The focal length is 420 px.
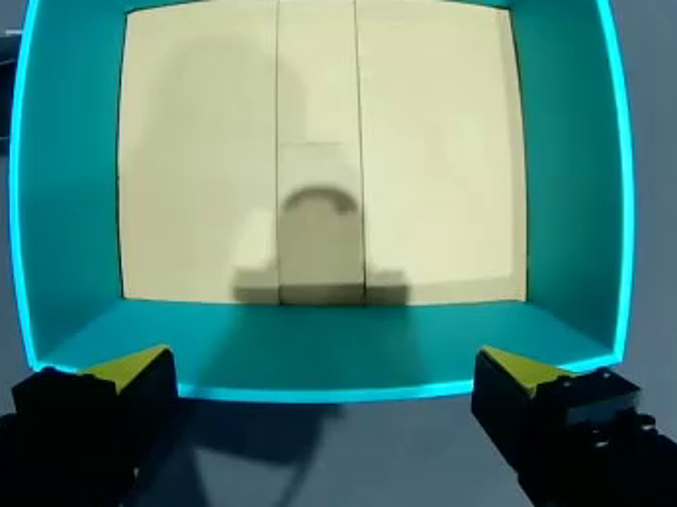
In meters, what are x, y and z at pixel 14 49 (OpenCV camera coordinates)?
(-0.348, -0.202, 0.299)

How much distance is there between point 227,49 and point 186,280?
0.197m

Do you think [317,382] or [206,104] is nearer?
[317,382]

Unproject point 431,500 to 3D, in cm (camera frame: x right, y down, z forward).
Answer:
(9.5, 26.1, 37.2)

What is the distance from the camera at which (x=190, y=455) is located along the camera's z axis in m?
0.360

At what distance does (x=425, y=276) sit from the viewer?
33.5 cm

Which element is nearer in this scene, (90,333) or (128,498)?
(90,333)

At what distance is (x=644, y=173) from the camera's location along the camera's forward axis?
33.5cm

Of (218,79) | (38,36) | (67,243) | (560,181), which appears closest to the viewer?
(38,36)

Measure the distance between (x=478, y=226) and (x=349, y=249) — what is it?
4.30 inches

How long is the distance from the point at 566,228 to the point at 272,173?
230 millimetres

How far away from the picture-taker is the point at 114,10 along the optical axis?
0.902 feet

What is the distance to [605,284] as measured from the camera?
222 mm

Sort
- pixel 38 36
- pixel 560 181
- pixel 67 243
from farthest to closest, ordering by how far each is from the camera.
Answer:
pixel 560 181
pixel 67 243
pixel 38 36

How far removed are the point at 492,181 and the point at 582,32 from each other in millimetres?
147

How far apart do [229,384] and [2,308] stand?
0.331 meters

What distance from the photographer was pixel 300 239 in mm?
330

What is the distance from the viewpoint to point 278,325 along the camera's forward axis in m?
0.291

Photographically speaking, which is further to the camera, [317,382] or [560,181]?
[560,181]

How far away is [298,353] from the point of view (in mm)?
248

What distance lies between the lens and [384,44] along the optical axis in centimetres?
31.0

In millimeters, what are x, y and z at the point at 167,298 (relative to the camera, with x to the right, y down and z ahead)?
(-146, 41, 335)

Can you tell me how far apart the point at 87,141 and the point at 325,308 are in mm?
231
